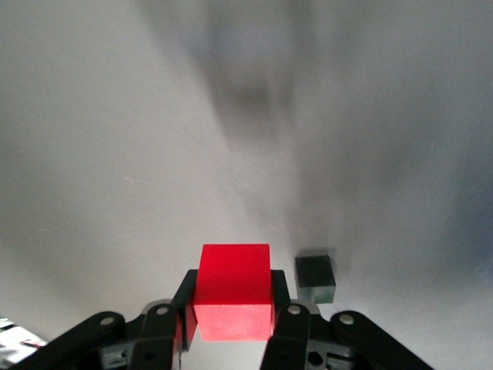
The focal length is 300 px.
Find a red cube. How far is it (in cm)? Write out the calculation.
Pixel: (234, 290)
Edge pixels: (233, 244), (233, 341)
Size in the image = 341 - 244 = 97 px
Actual size: about 4.8 cm
Depth = focal length * actual size / size in the image = 300 * 4.8 / 97 = 14.8 cm
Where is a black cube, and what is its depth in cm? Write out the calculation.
Pixel: (316, 278)
Edge pixels: (297, 281), (333, 278)
Size in the image = sqrt((333 - 297)^2 + (281 - 278)^2) = 36 px
Actual size: about 3.5 cm
Depth = focal length * actual size / size in the image = 300 * 3.5 / 36 = 29.2 cm
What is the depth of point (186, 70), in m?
0.18
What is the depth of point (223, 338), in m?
0.15
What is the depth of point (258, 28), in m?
0.16
